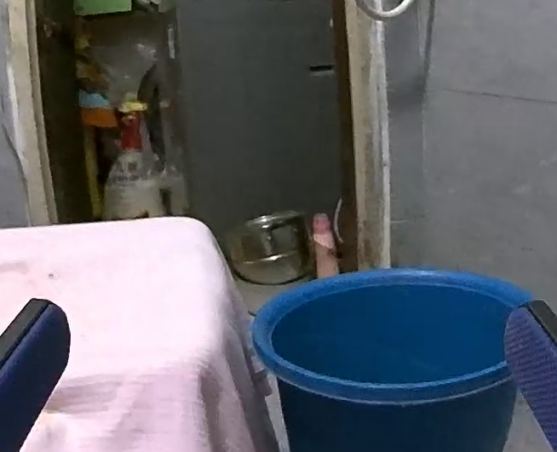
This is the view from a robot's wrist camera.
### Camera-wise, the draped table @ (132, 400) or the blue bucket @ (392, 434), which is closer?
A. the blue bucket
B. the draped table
B.

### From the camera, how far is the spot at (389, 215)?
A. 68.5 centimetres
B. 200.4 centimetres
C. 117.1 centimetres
C.

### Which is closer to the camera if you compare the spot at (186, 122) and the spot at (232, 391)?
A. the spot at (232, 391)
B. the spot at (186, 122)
A.

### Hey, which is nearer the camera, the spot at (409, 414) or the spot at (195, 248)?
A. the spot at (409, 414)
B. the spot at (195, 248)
A.

